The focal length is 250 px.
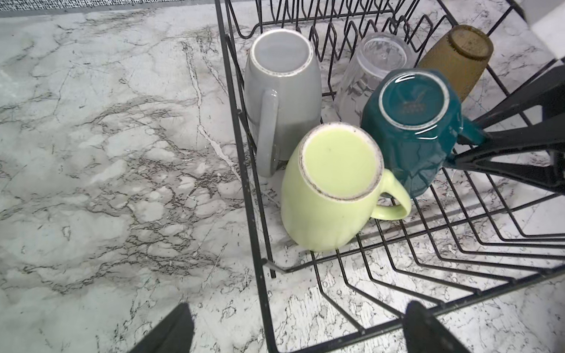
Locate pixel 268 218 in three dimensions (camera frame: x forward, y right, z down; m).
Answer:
(0.276, -0.014, 0.044)

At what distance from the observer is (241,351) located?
0.227 meters

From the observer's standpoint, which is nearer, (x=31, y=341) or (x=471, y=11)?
(x=31, y=341)

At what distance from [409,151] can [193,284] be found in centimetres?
22.6

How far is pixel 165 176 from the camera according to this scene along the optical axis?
0.961 feet

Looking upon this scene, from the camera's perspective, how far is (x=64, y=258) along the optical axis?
0.836 ft

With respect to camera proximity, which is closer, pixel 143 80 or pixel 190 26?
pixel 143 80

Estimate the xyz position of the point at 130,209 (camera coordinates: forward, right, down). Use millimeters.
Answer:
(276, -164, 34)

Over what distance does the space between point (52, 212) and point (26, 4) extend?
14.44 inches

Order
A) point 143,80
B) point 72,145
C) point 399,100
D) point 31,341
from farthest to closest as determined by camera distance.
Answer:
point 143,80 > point 72,145 > point 31,341 > point 399,100

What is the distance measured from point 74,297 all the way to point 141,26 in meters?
0.359

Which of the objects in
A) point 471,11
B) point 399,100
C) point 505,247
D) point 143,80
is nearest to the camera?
point 399,100

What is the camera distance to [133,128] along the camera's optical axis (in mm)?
318

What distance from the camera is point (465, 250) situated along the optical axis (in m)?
0.266

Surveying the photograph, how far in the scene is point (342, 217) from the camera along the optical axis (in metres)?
0.162

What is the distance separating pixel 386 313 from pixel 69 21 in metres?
0.569

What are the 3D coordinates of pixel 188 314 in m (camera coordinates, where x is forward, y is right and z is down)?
(0.093, -0.034, 0.047)

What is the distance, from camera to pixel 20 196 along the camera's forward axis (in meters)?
0.279

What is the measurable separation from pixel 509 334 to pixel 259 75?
1.088 feet

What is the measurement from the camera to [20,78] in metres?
0.342

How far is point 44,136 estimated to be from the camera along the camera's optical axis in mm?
309

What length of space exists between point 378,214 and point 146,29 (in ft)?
1.385

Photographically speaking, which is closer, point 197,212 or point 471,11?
point 197,212
